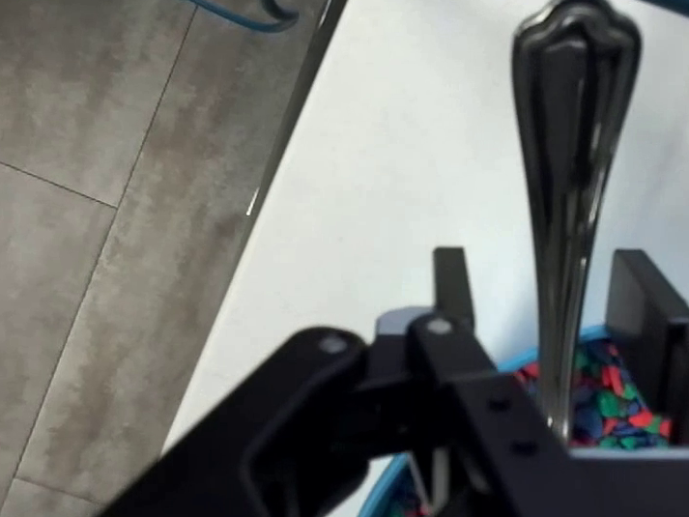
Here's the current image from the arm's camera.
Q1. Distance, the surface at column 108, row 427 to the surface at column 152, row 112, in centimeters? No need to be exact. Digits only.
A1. 51

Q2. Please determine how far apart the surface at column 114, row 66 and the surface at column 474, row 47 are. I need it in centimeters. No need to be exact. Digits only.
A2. 94

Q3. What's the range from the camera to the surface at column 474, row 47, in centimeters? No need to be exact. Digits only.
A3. 22

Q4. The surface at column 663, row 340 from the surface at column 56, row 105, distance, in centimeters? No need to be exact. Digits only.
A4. 107

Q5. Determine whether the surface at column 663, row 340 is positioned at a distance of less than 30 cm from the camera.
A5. Yes.

